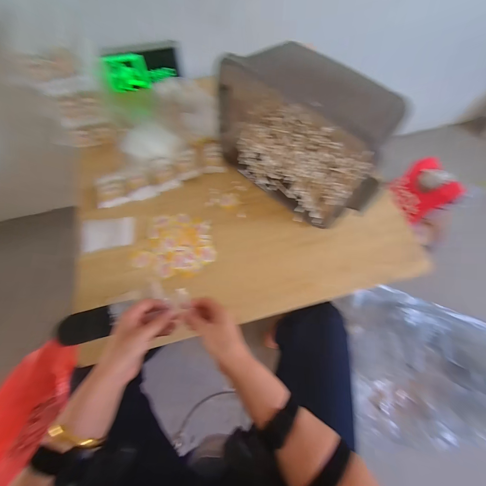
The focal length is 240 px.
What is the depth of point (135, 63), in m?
0.682
